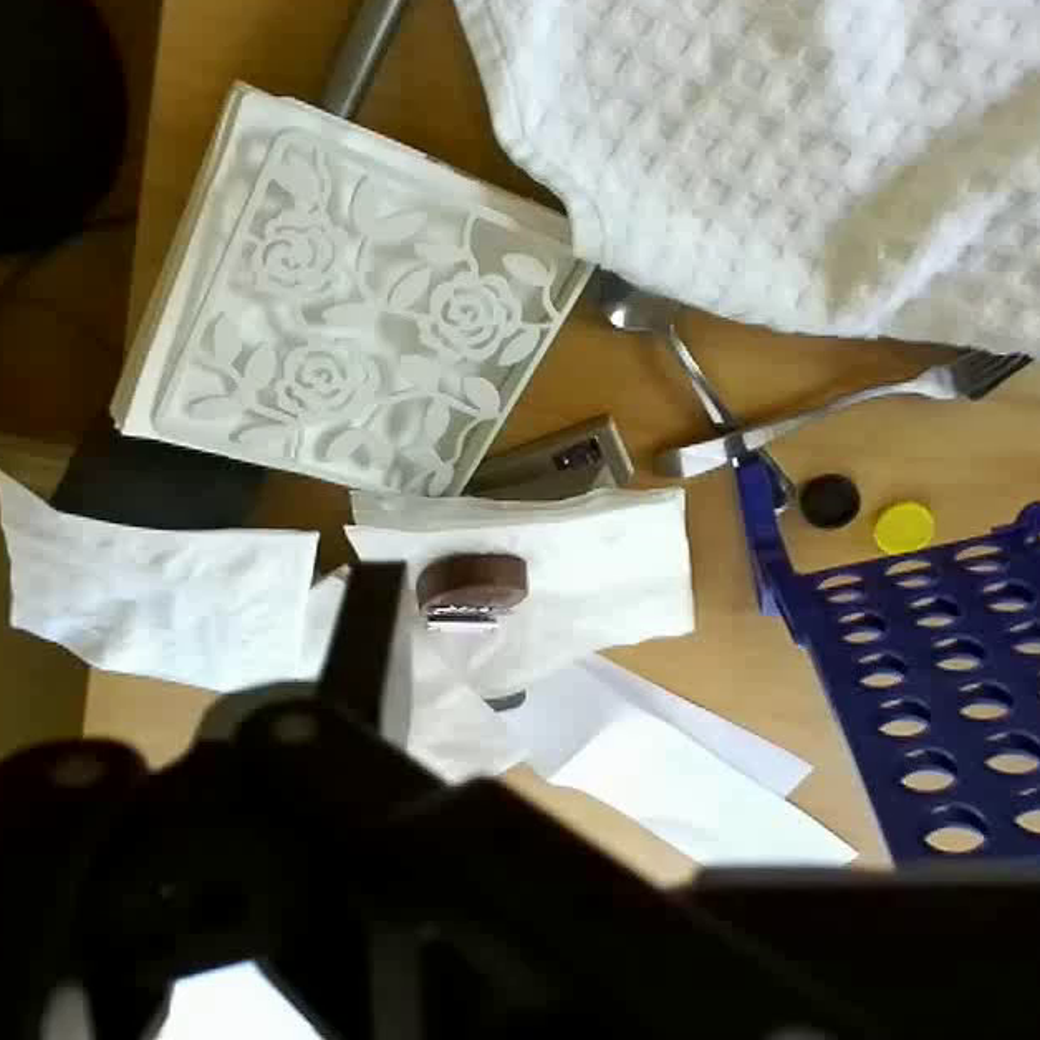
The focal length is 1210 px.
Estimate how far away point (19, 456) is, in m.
1.519
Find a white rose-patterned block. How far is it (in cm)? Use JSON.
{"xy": [370, 284], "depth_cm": 53.7}
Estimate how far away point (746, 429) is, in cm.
64.4
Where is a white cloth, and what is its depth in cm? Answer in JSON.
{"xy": [827, 48], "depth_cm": 52.9}
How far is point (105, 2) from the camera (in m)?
1.283
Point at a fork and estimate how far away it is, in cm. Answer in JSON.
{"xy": [966, 380], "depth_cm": 62.1}
